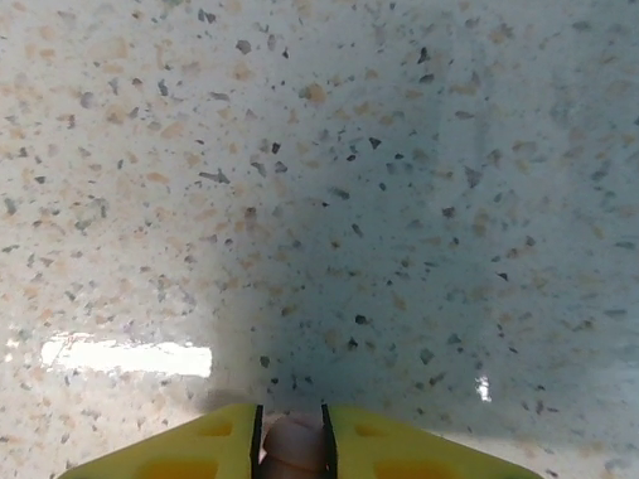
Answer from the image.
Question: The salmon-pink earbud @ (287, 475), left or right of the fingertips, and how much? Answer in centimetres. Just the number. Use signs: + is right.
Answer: -0.1

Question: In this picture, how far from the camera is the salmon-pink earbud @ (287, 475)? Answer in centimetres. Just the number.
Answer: 8.4

